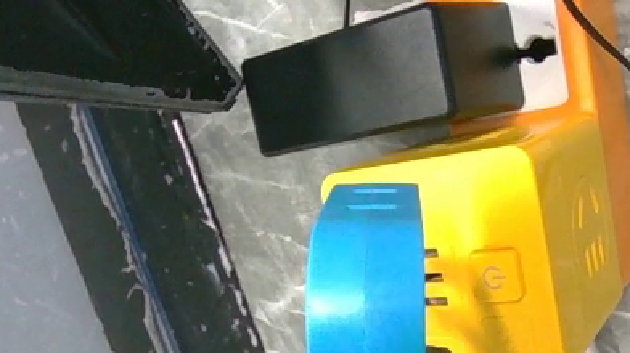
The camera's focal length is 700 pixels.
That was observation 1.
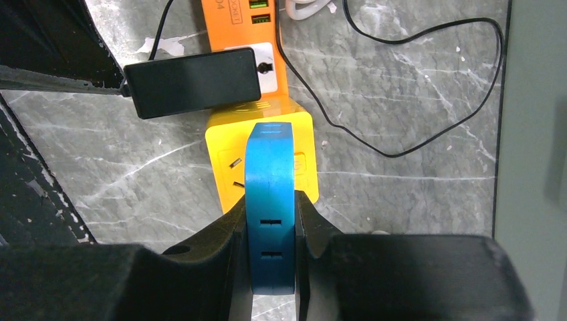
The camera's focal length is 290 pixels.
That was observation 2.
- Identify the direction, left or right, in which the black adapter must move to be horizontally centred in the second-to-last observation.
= left
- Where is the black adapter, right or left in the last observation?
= left
